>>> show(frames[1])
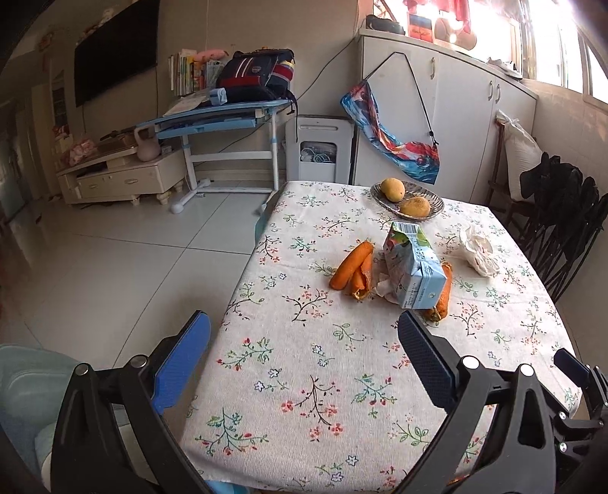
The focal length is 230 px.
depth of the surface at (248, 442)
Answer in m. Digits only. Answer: 0.129
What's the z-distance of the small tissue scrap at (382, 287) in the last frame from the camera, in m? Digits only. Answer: 0.251
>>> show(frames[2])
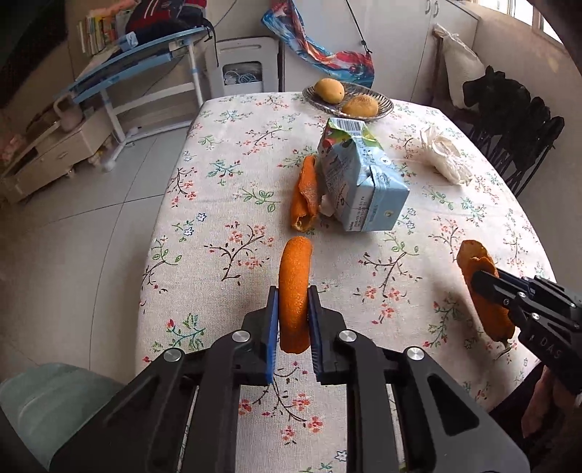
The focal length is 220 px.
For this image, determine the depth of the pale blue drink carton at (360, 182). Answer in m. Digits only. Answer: 0.138
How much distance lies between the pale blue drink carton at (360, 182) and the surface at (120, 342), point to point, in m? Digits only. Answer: 0.748
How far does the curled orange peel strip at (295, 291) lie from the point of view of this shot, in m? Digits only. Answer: 0.106
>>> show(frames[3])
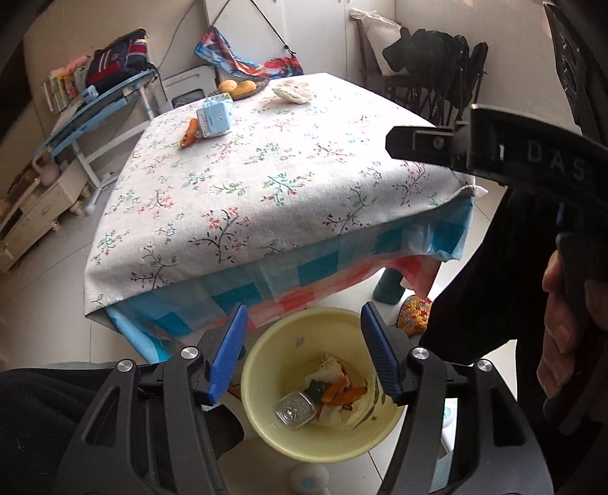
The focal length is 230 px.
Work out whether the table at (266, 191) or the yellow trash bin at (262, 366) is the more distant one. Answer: yellow trash bin
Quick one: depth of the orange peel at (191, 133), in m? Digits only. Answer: 0.298
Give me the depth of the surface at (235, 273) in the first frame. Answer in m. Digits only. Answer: 0.893
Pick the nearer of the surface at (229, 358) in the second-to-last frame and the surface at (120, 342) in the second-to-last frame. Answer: surface at (229, 358) in the second-to-last frame
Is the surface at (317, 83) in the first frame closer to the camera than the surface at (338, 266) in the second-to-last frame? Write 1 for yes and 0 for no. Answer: 0
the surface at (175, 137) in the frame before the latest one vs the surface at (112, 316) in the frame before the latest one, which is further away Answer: surface at (175, 137) in the frame before the latest one
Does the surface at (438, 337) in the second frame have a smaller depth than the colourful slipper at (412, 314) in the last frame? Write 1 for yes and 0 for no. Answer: 1
